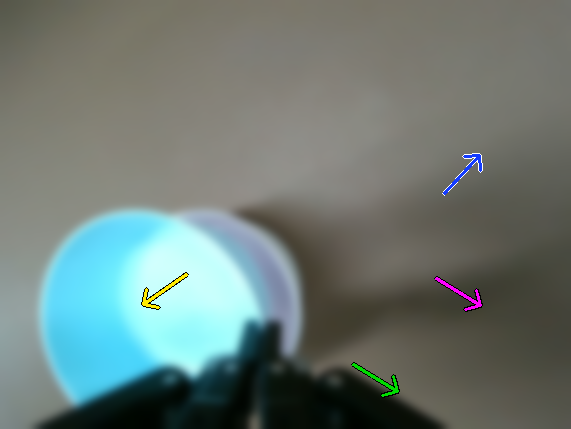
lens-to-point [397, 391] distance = 23.3 centimeters
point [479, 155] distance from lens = 20.7 centimeters
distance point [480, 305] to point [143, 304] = 20.3 centimeters
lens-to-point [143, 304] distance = 19.5 centimeters
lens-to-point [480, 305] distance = 21.4 centimeters
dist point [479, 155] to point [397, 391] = 16.4 centimeters
